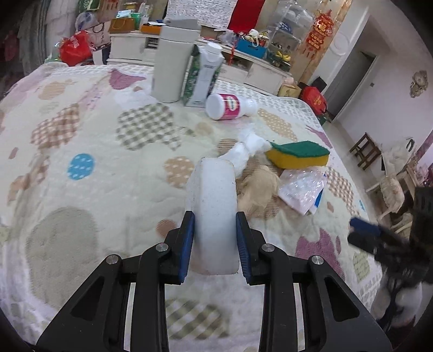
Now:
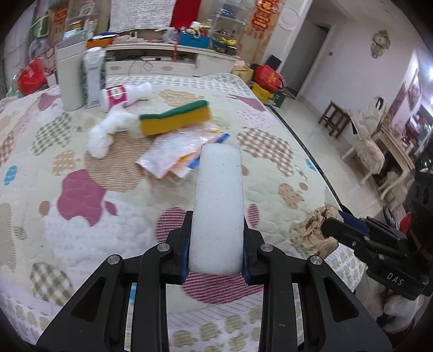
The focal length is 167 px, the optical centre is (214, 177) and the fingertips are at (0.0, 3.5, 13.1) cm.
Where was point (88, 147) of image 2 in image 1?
[235, 168]
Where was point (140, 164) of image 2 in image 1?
[280, 196]
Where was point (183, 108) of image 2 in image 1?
[311, 151]
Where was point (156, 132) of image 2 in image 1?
[288, 167]
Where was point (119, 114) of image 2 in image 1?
[257, 138]
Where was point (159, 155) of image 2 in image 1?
[296, 191]
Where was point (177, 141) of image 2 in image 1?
[307, 182]
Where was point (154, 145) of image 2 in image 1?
[287, 179]
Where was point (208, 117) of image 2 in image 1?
[325, 163]
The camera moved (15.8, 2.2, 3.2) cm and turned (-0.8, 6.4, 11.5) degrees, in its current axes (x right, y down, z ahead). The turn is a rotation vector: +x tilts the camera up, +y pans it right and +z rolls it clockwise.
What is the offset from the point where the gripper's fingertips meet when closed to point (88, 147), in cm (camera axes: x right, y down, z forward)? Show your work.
Same point in image 1: (235, 168)
Lens distortion: too large to triangulate
Estimated depth: about 17.3 cm
Right of the camera: about -16.6 cm
Down from the camera: about -3.9 cm
From the fingertips = (right, down, depth) - fingertips = (-16.6, -3.9, 17.3) - (0.0, 3.5, 13.1) = (-16.6, -7.4, 4.2) cm
Between the fingers? no
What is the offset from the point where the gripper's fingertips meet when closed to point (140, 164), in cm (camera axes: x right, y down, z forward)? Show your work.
Same point in image 1: (280, 196)
Lens distortion: too large to triangulate
Estimated depth: about 19.2 cm
Right of the camera: about -9.2 cm
Down from the camera: about -1.6 cm
From the fingertips = (right, down, depth) - fingertips = (-9.2, -1.6, 19.2) - (0.0, 3.5, 13.1) = (-9.2, -5.1, 6.1) cm
Between the fingers? no
